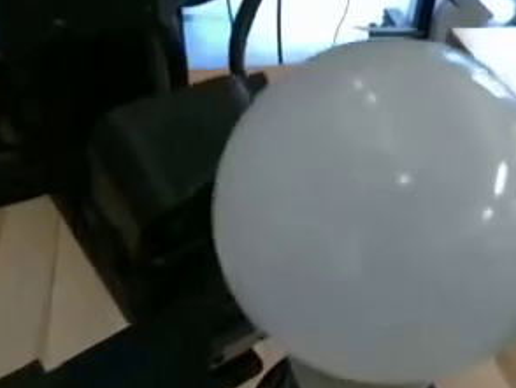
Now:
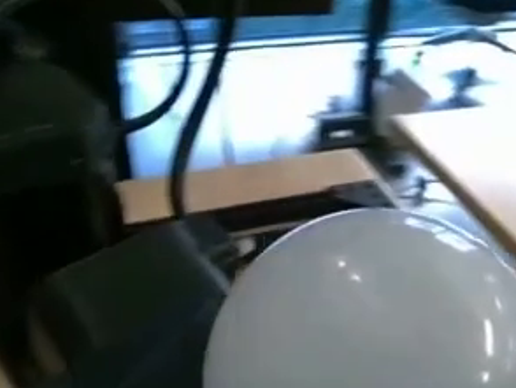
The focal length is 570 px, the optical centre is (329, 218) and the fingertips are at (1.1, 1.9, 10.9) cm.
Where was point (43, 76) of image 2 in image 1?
out of view
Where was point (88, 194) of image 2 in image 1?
[154, 45]
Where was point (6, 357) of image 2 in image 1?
[67, 205]
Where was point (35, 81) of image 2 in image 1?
out of view
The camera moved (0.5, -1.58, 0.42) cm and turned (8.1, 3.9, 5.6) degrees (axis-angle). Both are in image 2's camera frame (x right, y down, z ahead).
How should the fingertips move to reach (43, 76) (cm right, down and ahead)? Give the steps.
In image 1: out of view, so can't triangulate
Estimated depth: about 18.8 cm
Right of the camera: about -9.6 cm
Down from the camera: about -4.7 cm
From the fingertips = (right, down, depth) - fingertips = (-9.6, -4.7, 18.8) - (1.1, 1.9, 10.9) = (-10.7, -6.6, 7.9) cm
If I closed now, would that point be between the fingertips? no
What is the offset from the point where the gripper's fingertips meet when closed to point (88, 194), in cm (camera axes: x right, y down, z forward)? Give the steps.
In image 1: (154, 45)
Lens distortion: small
With the camera's turn undone = (154, 45) rotated by (-8.1, -3.9, -5.6) degrees = (104, 146)
Disparity in y = 146 - 194 = -48 px
Pixels from centre = 146 - 218 = -72 px
Depth = (focal length * move down - pixels from centre * move ahead) / disparity = (570 * (-1.58) - (-72) * 0.42) / (-48) = (-900.6 - (-30.24)) / (-48) = -870.36 / (-48) = 18.1 cm
Right of the camera = (x - centre x) * depth / focal length = (88 - 329) * 18.1 / 570 = -7.7 cm
Down from the camera = (y - centre y) * depth / focal length = (194 - 218) * 18.1 / 570 = -0.8 cm
From the fingertips = (right, down, depth) - fingertips = (-7.7, -0.8, 18.1) - (1.1, 1.9, 10.9) = (-8.8, -2.7, 7.2) cm
If I closed now, would that point be between the fingertips? no
